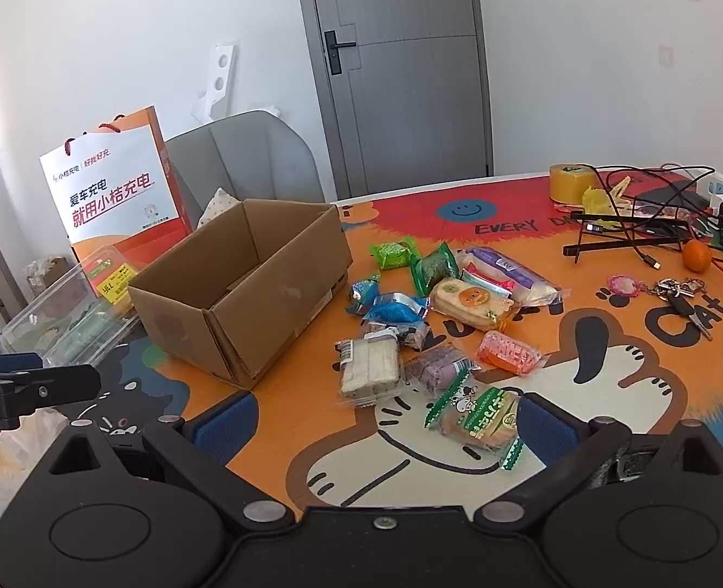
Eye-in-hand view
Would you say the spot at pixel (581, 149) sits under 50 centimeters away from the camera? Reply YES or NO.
NO
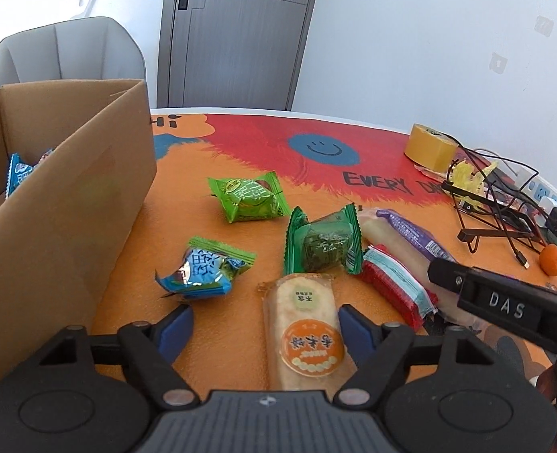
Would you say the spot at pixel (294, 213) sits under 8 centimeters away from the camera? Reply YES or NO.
NO
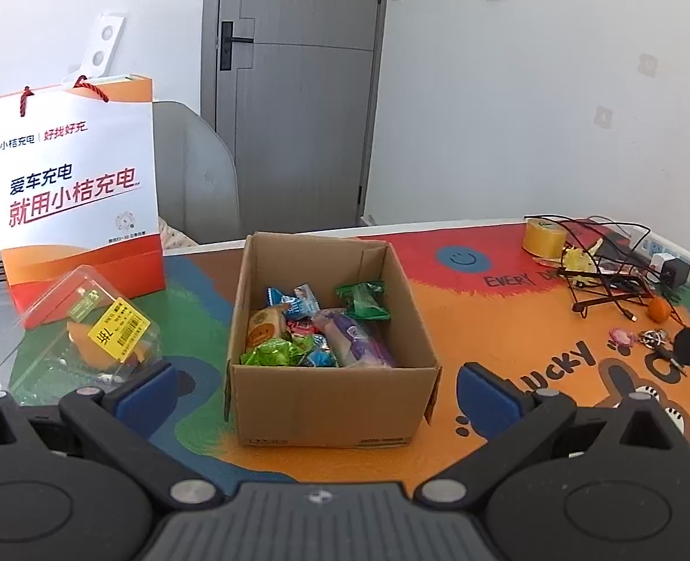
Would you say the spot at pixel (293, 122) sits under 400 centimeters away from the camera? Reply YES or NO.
YES
